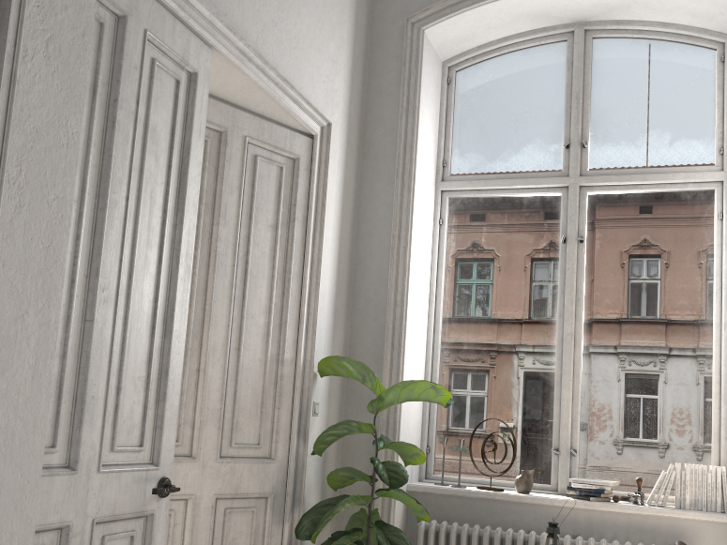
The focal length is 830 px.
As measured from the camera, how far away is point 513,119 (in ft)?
18.1

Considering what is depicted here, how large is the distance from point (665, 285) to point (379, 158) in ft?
6.18

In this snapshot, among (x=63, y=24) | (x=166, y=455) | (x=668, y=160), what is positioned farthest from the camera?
(x=668, y=160)

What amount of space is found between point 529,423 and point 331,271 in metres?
1.55

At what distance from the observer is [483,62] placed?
222 inches

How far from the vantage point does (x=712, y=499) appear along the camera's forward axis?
176 inches

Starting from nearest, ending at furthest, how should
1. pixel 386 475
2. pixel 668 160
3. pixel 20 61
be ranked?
pixel 20 61, pixel 386 475, pixel 668 160

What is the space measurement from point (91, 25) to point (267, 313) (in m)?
1.85

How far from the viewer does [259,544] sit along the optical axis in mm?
4103

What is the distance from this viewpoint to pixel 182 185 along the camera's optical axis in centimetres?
336

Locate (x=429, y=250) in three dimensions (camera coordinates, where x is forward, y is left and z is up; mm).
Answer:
(5408, -425, 138)

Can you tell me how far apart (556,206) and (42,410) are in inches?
143

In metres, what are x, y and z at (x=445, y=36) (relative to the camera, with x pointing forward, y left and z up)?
(5.41, -0.52, 1.51)

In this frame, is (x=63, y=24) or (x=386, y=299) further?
(x=386, y=299)

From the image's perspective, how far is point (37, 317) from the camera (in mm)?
2525

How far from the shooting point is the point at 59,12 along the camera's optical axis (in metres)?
2.64

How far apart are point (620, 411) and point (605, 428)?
134 millimetres

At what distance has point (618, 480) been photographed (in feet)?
15.9

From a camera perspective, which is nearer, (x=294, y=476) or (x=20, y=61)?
(x=20, y=61)

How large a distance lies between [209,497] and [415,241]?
204 centimetres

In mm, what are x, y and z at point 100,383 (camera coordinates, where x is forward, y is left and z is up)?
(2842, 907, -382)

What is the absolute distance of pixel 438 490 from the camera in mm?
4891

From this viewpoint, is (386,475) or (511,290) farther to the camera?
(511,290)
